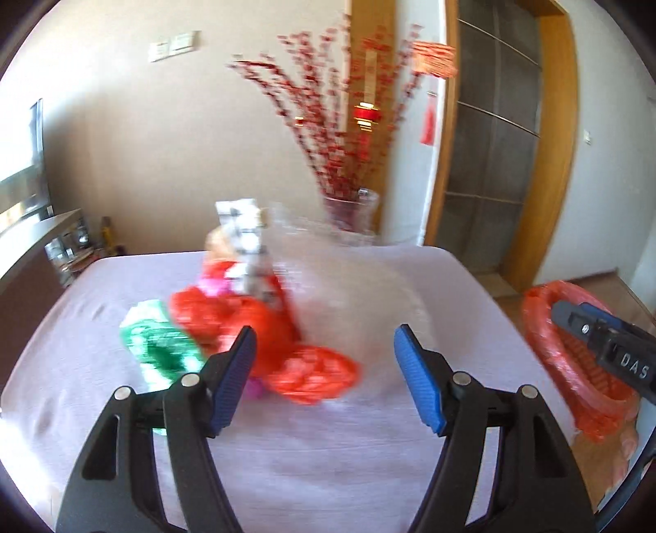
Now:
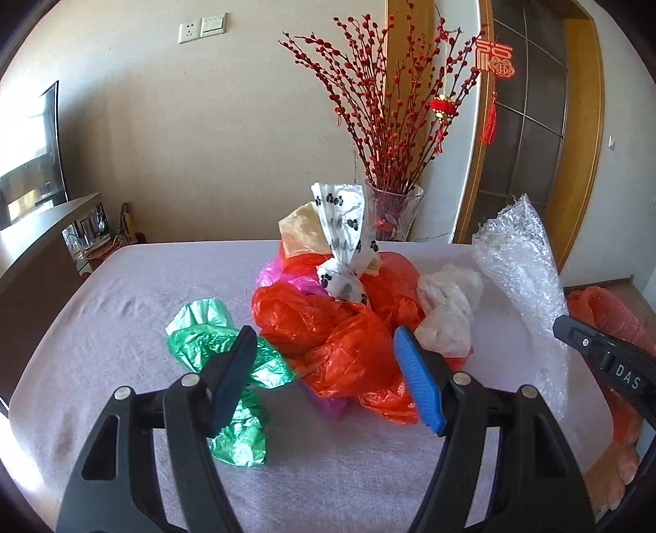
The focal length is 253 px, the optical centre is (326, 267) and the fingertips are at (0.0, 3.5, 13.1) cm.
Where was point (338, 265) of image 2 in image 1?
[247, 268]
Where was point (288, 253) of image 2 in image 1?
[208, 262]
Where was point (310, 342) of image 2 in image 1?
[217, 333]
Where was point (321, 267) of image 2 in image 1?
[229, 271]
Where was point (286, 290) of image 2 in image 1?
[201, 292]
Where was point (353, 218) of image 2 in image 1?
[255, 227]
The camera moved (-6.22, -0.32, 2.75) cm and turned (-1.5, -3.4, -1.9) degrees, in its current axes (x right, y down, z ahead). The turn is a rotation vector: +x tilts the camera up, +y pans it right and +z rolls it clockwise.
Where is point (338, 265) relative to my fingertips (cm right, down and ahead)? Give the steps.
In image 1: (247, 268)
Lens distortion: small
Corrected for the turn = (247, 268) rotated by (1.5, 3.4, 1.9) degrees = (263, 259)
Disparity in x = 263 - 338 = -75 px
Pixels from centre = 263 - 326 = -63 px
Depth = (focal length * move right - pixels from centre * move ahead) / disparity = (253 * (-6.22) - (-63) * 2.75) / (-75) = (-1573.66 - (-173.25)) / (-75) = -1400.41 / (-75) = 18.7 cm
Right of the camera = (x - centre x) * depth / focal length = (338 - 326) * 18.7 / 253 = 0.9 cm
Down from the camera = (y - centre y) * depth / focal length = (265 - 267) * 18.7 / 253 = -0.1 cm
Offset = (right, down, depth) - fingertips = (0.9, -0.1, 18.7) - (0.0, 3.5, 13.1) = (0.9, -3.6, 5.6) cm
Between the fingers? no
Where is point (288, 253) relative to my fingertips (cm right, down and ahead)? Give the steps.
In image 1: (208, 262)
Lens distortion: too large to triangulate
Estimated depth ~ 19.5 cm
Right of the camera = (x - centre x) * depth / focal length = (288 - 326) * 19.5 / 253 = -2.9 cm
Down from the camera = (y - centre y) * depth / focal length = (253 - 267) * 19.5 / 253 = -1.1 cm
Offset = (right, down, depth) - fingertips = (-2.9, -1.1, 19.5) - (0.0, 3.5, 13.1) = (-2.9, -4.6, 6.4) cm
Between the fingers? no
